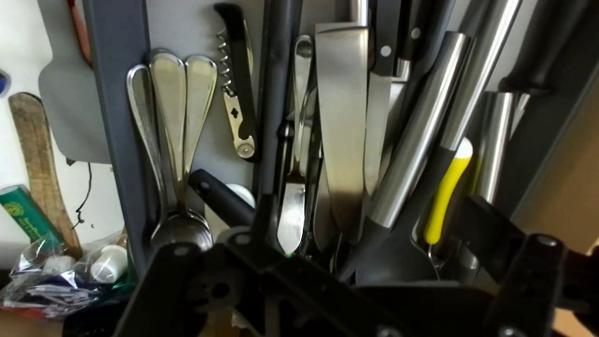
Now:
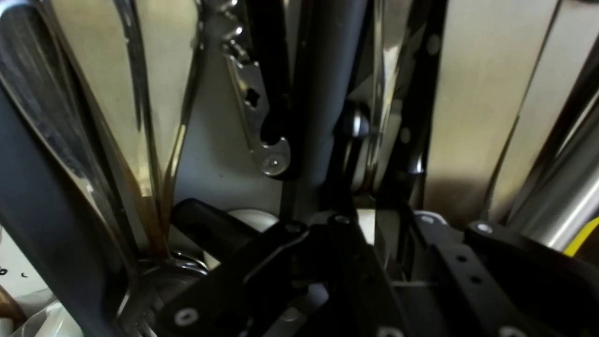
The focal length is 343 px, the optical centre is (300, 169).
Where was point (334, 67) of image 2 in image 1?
[274, 100]
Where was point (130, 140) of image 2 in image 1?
[175, 131]
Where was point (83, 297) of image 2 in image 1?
[134, 222]
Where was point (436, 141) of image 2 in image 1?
[326, 139]
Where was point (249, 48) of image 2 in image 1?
[234, 90]
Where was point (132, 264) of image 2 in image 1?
[164, 206]
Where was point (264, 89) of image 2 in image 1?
[240, 109]
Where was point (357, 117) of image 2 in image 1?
[287, 126]
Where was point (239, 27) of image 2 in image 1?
[230, 80]
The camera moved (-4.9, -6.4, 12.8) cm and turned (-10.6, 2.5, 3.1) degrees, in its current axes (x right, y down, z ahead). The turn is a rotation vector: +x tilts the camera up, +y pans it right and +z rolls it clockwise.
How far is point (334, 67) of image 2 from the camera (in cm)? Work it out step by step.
Match in image 1: (274, 100)
Lens distortion: small
Without the rotation = (274, 100) rotated by (10.6, -2.5, -3.1) degrees = (251, 32)
Shift in x = 251 - 334 = -83 px
Pixels from centre = 251 - 300 = -49 px
Depth = (focal length × move right - pixels from centre × move ahead) / shift = (343 × (-4.9) - (-49) × 12.8) / (-83) = (-1680.7 - (-627.2)) / (-83) = -1053.5 / (-83) = 12.7 cm
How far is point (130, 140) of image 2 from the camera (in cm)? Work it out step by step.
Match in image 1: (175, 131)
Lens distortion: small
Without the rotation = (175, 131) rotated by (10.6, -2.5, -3.1) degrees = (149, 71)
Shift in y = 71 - 140 = -69 px
Pixels from centre = 71 - 169 = -98 px
Depth = (focal length × move down - pixels from centre × move ahead) / shift = (343 × (-6.4) - (-98) × 12.8) / (-69) = (-2195.2 - (-1254.4)) / (-69) = -940.8 / (-69) = 13.6 cm
